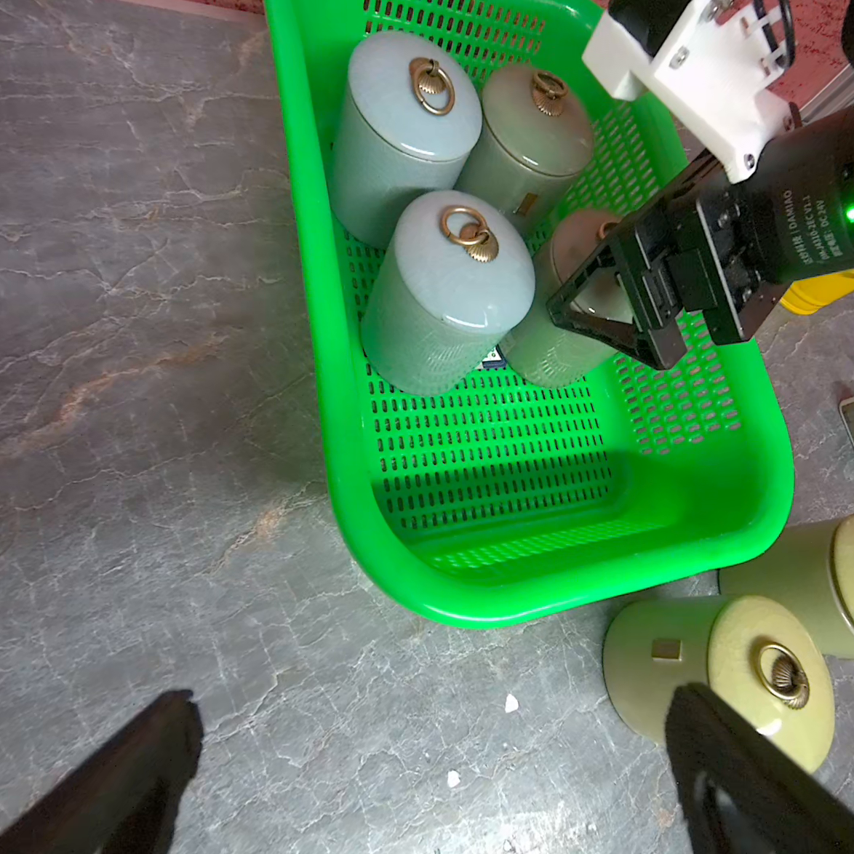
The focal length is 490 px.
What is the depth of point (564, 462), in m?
0.342
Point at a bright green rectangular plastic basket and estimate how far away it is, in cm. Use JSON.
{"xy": [523, 501], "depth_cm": 32.1}
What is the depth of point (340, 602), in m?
0.268
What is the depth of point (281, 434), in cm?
28.5
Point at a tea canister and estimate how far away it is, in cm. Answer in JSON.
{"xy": [412, 110], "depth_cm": 26.2}
